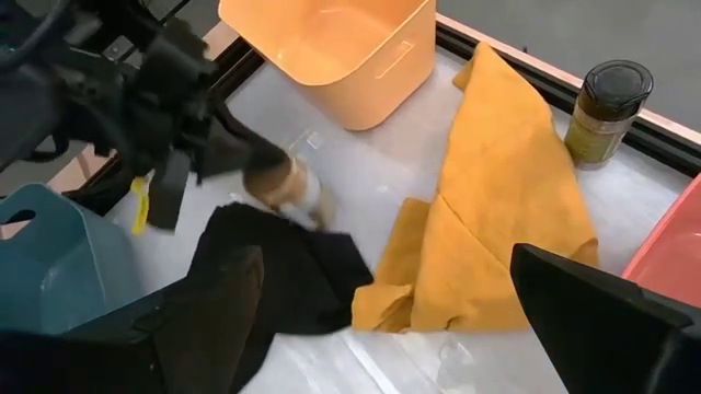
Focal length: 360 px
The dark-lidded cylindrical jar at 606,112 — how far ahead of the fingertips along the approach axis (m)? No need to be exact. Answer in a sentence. It's 0.18 m.
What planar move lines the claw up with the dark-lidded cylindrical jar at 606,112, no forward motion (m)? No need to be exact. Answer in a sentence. Correction is 0.18 m to the right and 0.02 m up.
